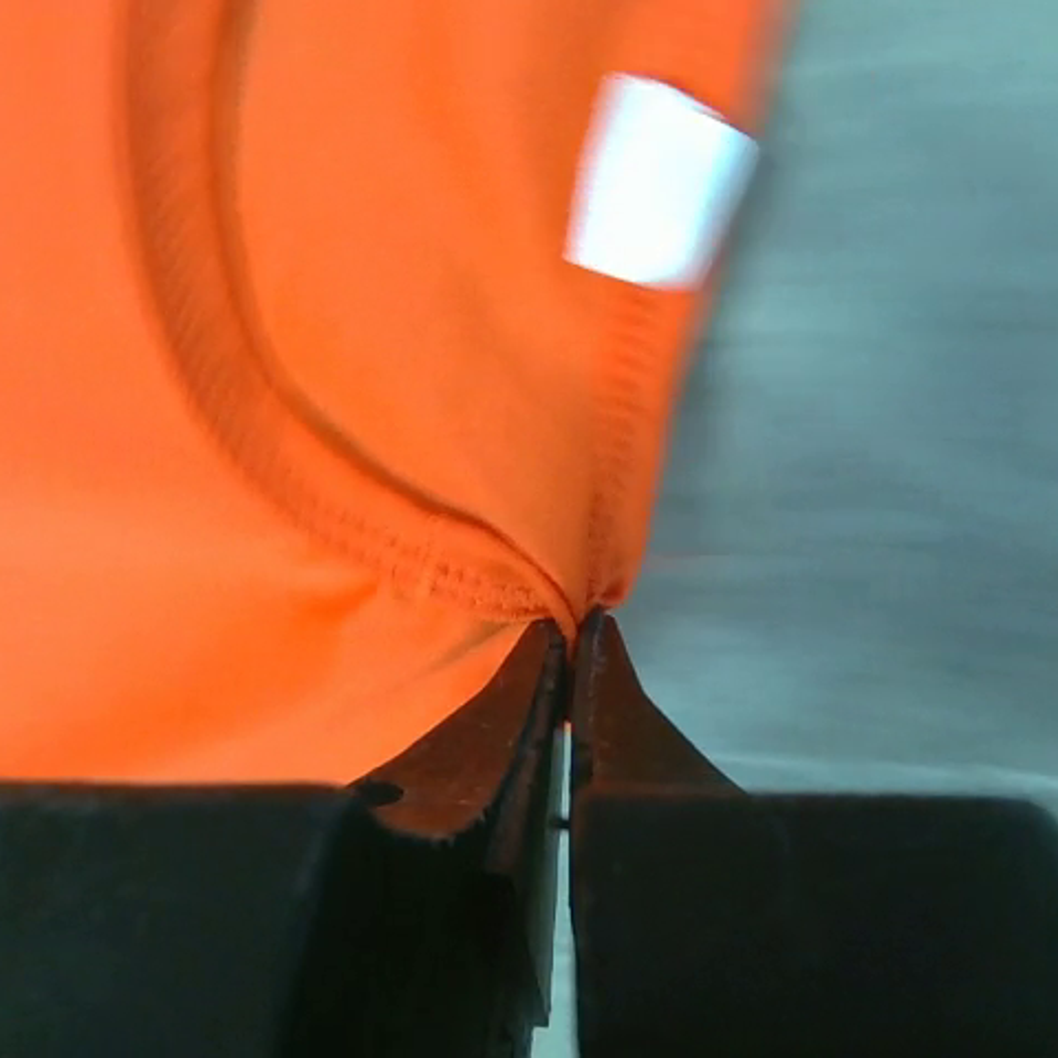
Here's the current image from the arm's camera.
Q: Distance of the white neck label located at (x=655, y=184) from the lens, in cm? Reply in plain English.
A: The z-distance from the camera to the white neck label located at (x=655, y=184) is 13.7 centimeters.
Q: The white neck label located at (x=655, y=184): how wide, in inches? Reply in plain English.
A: From the image, the width of the white neck label located at (x=655, y=184) is estimated at 1.0 inches.
